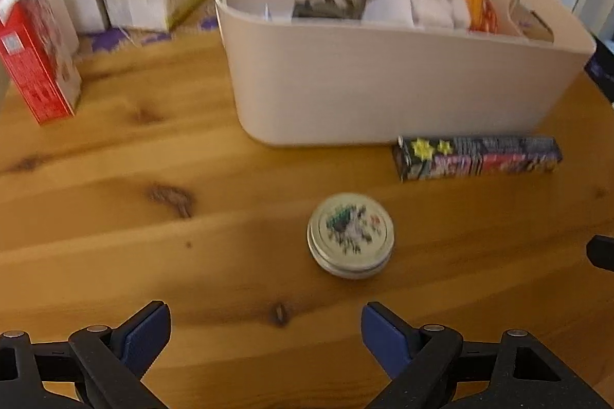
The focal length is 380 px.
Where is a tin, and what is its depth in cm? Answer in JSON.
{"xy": [350, 236], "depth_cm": 23.3}
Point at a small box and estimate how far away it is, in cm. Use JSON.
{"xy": [479, 8], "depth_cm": 28.9}
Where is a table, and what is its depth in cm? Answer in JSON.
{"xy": [114, 214], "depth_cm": 24.7}
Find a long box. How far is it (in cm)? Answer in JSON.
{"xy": [476, 157], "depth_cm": 25.9}
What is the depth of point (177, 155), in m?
0.28
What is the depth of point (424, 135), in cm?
27.3
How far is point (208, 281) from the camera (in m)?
0.23
